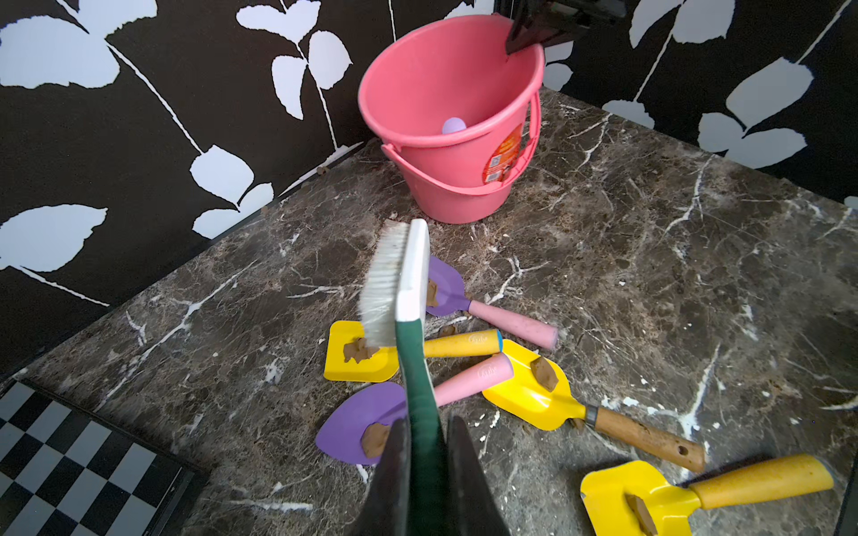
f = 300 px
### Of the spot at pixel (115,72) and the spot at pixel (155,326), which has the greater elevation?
It's the spot at pixel (115,72).

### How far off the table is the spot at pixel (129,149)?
Its height is 14.6 centimetres.

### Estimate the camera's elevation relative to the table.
It's 35.5 centimetres up.

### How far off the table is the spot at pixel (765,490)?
Its height is 2.3 centimetres.

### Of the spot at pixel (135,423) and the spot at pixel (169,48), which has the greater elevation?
It's the spot at pixel (169,48).

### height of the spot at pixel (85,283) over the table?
It's 2.9 centimetres up.

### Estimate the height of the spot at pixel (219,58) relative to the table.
It's 19.2 centimetres up.

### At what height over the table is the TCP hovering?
I'd estimate 24.9 centimetres.

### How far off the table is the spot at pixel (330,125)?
It's 4.2 centimetres up.

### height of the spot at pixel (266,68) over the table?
It's 16.0 centimetres up.

